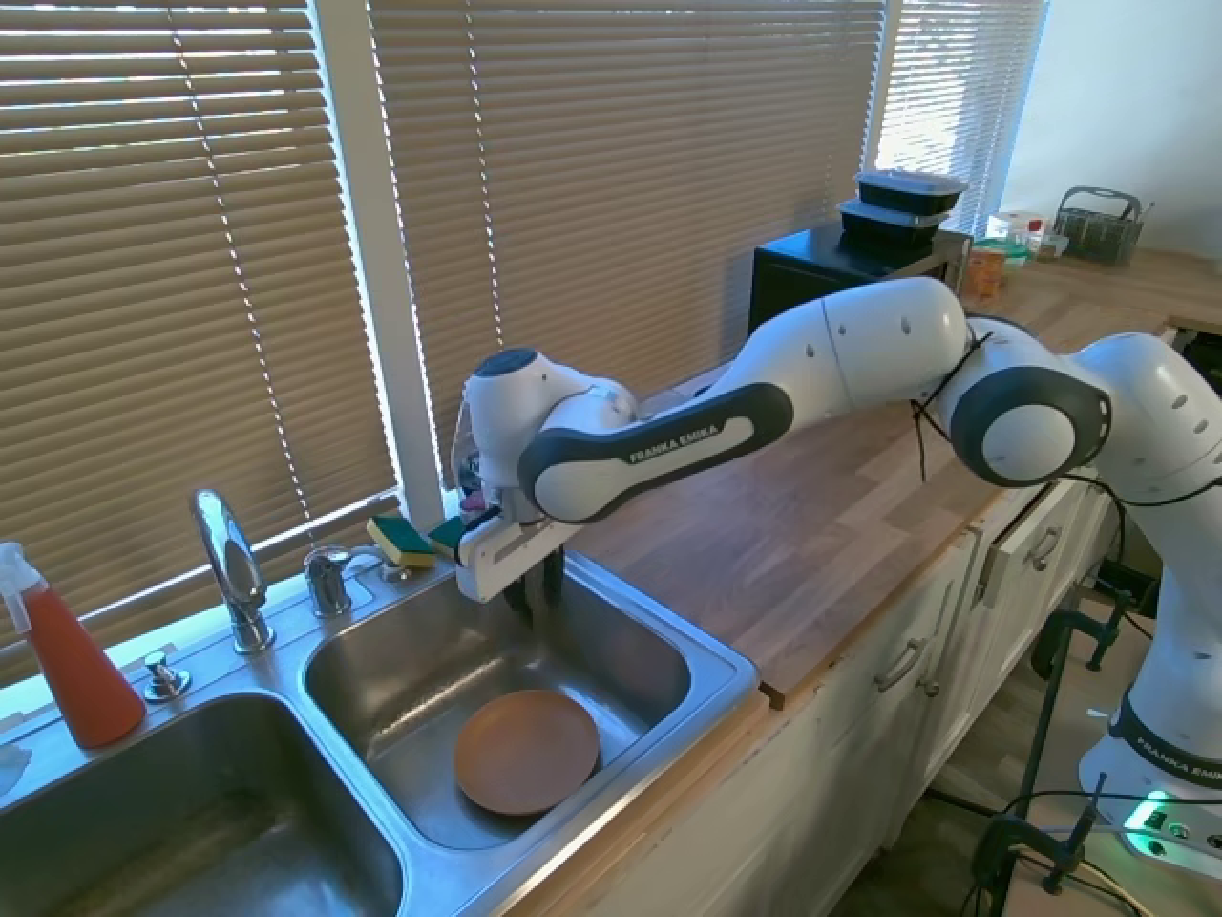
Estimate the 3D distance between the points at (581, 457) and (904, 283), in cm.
32.4
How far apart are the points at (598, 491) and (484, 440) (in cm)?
16.1
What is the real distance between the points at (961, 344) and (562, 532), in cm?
48.3
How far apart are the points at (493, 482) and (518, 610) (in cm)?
19.7
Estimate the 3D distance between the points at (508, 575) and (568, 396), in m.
0.226
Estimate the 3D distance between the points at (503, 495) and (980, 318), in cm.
51.0
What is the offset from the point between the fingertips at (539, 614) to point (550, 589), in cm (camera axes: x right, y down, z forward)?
1.5, -3.3, -0.8
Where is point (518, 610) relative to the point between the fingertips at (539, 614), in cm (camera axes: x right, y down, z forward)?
-2.3, -1.1, -3.3
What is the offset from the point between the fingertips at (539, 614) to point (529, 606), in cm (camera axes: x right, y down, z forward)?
-0.8, -1.7, -4.0
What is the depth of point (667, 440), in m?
0.679
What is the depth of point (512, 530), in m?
0.847
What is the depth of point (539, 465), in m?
0.702
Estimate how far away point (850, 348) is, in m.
0.666
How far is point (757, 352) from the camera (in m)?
0.688
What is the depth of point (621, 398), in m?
0.791
